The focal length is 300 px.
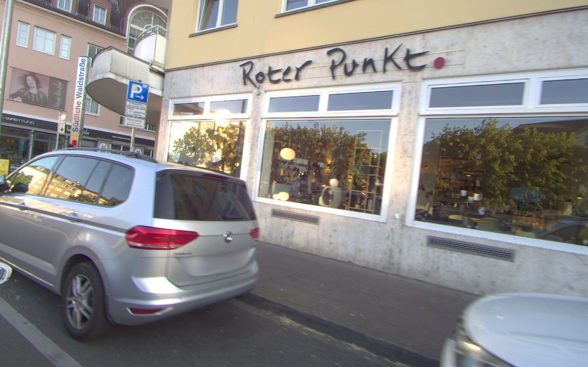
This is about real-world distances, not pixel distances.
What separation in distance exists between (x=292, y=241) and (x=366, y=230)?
1.67 meters

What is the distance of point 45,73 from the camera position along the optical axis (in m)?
20.9

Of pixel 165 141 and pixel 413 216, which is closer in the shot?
pixel 413 216

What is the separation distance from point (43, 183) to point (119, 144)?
23.7 m

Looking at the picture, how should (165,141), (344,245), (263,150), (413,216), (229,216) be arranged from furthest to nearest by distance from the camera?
(165,141)
(263,150)
(344,245)
(413,216)
(229,216)

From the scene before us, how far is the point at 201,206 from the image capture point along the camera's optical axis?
9.24ft

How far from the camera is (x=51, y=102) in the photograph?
21241 mm

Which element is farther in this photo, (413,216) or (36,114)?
(36,114)

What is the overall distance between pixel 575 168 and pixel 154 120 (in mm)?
15770

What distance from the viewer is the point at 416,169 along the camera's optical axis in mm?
5516

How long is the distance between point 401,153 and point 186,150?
279 inches

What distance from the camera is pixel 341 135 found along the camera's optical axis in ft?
36.1

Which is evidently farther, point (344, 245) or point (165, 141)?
point (165, 141)

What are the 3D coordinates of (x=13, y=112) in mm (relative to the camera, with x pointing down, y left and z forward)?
(-5084, 18748, 20085)

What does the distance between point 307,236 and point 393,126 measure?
2.77 m

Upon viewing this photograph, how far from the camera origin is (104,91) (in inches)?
384

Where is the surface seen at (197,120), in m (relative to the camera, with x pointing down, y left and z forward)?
(-1.95, 2.79, 8.60)

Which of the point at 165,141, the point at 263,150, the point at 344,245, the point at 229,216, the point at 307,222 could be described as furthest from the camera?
the point at 165,141

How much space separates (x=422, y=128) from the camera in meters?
5.50

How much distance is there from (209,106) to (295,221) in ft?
13.5

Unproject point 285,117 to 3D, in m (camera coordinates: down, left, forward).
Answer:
(-1.65, 0.21, 6.95)

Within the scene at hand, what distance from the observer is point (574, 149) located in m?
8.82

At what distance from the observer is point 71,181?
319 cm
